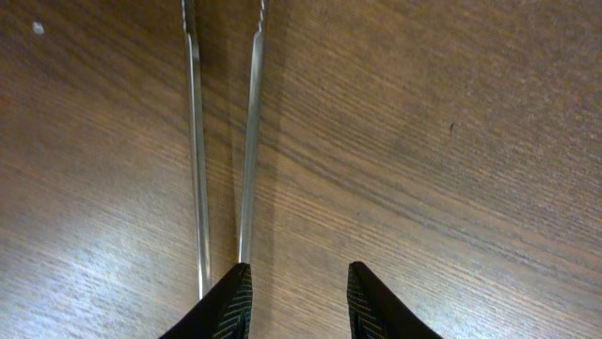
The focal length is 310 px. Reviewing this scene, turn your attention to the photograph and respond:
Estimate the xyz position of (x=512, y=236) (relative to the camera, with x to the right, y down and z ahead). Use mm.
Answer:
(112, 35, 162)

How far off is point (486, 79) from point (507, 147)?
0.036m

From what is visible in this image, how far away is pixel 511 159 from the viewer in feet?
0.510

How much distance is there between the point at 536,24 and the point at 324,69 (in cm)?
10.3

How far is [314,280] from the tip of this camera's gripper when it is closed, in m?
0.083

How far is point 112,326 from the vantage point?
0.187m

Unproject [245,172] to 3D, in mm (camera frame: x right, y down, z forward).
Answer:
(-30, 1, 165)

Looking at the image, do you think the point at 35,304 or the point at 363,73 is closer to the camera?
the point at 363,73

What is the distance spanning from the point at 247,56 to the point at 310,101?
1.54 inches

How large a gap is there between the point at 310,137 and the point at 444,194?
0.077 m

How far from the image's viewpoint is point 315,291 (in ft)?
0.570

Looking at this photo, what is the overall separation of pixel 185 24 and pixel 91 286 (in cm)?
16.3

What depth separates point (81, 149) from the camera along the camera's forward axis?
0.170m

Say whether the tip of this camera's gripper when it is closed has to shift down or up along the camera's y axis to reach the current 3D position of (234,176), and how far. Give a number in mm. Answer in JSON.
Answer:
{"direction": "up", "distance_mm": 30}

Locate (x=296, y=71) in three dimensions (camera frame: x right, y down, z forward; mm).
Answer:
(-3, -50, 155)

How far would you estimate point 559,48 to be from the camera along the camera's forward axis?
146mm

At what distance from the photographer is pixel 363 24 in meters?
0.150

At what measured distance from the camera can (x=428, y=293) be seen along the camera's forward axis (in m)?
0.170

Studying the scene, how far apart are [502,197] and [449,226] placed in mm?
31

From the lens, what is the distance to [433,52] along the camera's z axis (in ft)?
0.491

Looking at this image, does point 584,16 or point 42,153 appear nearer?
point 584,16

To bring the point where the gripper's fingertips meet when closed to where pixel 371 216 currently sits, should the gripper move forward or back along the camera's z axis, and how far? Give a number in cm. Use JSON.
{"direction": "forward", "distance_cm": 6.9}

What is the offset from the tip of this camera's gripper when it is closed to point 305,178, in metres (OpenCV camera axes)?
(0.003, -0.029, 0.069)

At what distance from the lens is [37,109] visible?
0.550ft

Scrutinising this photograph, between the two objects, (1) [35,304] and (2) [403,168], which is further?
(1) [35,304]
